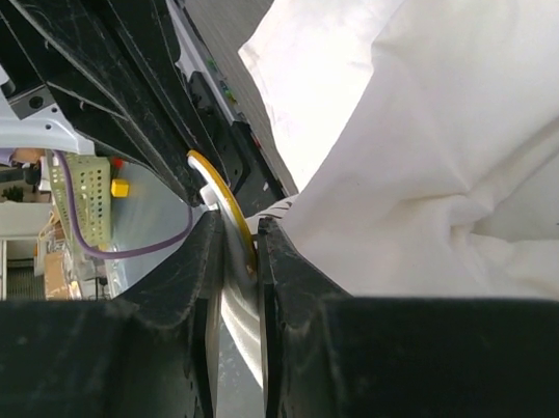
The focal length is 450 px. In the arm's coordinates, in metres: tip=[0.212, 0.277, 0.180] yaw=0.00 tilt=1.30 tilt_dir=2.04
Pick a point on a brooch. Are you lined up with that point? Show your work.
Brooch: at (227, 202)
Spot straight below the gripper: (496, 228)
Offset right in the picture ≈ 0.008 m, after correcting for the viewing angle (in raw pixels, the point is left of the landing spot)
Offset up in the picture ≈ 0.005 m
Picture right, in the arm's axes = (cos(yaw), sin(yaw)) = (cos(0.00), sin(0.00)) = (1.000, 0.000)
Picture up, in the arm's axes = (-sin(yaw), cos(yaw)) = (0.000, 1.000)
Move = offset right × picture right + offset up × picture up = 0.008 × (1.000, 0.000) + 0.005 × (0.000, 1.000) = (0.008, 0.005) m
New position = tip + move = (0.212, 0.277) + (0.008, 0.005) = (0.220, 0.282) m
Length of the move = √(0.008² + 0.005²) = 0.009 m
Lined up (within 0.02 m)? 0.009 < 0.02, so yes
